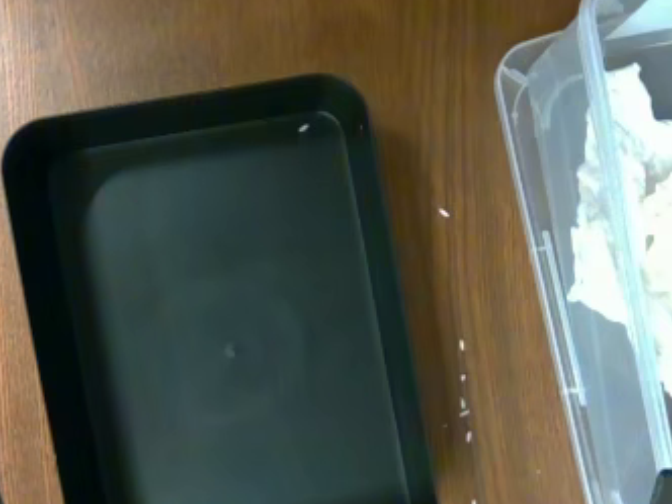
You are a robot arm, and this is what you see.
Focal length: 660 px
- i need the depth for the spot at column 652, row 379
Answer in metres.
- ~0.290 m
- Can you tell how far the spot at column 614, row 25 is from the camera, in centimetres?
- ~34.4 cm
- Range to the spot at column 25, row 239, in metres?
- ~0.352 m
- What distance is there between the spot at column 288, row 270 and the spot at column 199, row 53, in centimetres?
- ~13.3 cm
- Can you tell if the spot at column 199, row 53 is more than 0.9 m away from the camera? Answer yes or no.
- No
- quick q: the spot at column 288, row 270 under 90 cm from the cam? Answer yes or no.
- Yes
